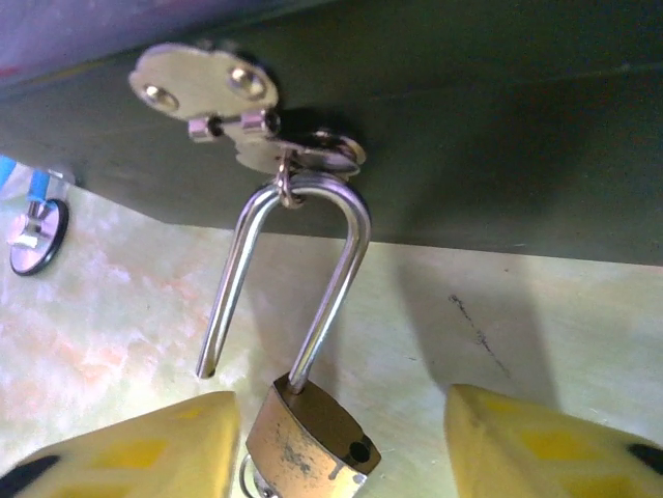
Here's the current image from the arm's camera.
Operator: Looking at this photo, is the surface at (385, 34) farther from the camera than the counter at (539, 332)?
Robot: No.
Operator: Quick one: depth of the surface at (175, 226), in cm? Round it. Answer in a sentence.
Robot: The surface at (175, 226) has a depth from the camera of 17 centimeters.
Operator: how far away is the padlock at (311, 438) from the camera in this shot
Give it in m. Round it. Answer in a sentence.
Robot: From the lens, the padlock at (311, 438) is about 0.09 meters away.
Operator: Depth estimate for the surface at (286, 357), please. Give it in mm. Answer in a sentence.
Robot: From the lens, the surface at (286, 357) is about 126 millimeters away.
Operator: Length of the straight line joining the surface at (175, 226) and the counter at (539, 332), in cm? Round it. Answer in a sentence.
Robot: From the surface at (175, 226) to the counter at (539, 332) it is 14 centimeters.
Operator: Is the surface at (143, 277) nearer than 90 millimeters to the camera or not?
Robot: No.
